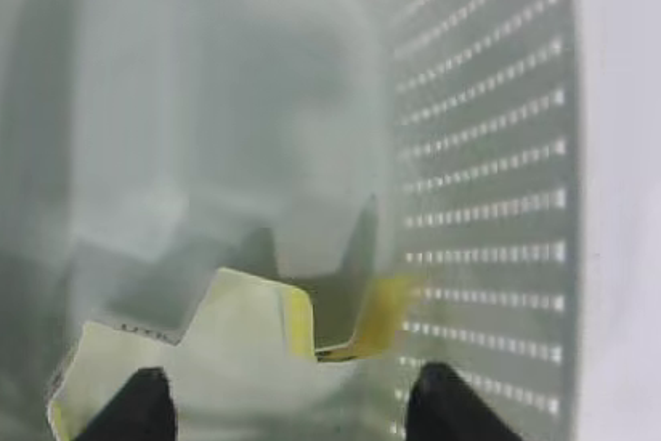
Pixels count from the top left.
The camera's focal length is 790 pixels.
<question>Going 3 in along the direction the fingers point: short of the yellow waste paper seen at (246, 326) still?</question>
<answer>yes</answer>
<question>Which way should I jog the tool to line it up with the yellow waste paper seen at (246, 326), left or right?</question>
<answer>left</answer>
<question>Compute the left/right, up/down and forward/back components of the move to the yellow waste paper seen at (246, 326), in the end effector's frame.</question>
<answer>left: 0.4 in, then down: 2.3 in, then forward: 4.4 in</answer>
